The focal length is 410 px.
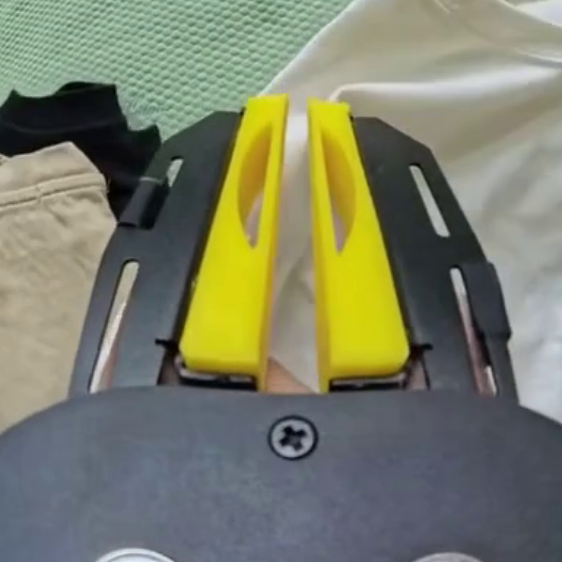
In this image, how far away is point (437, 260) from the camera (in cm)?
8.1

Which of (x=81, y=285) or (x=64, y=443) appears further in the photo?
(x=81, y=285)

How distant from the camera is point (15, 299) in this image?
7.86 inches

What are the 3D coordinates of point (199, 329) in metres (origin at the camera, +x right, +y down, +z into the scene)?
(-0.014, 0.009, 0.075)

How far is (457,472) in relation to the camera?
5.5 cm

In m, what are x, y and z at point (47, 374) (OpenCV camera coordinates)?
(-0.124, 0.059, 0.209)

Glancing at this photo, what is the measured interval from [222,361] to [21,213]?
173 mm

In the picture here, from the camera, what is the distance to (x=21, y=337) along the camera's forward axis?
204 millimetres

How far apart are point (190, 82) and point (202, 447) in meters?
0.23

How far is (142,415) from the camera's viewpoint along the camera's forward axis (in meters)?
0.06

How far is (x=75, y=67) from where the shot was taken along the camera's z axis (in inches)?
9.63

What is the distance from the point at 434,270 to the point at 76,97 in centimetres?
21.9

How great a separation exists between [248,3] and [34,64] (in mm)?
178

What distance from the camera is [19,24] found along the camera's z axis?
0.812 ft

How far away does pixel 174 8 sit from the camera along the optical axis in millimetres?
224

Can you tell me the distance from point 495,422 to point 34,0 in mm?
379

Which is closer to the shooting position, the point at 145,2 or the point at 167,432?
the point at 167,432

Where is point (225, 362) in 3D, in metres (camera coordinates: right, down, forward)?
(-0.009, 0.014, 0.072)

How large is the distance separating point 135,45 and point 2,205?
0.454ft

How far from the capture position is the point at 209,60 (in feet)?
0.75

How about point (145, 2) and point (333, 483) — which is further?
point (145, 2)
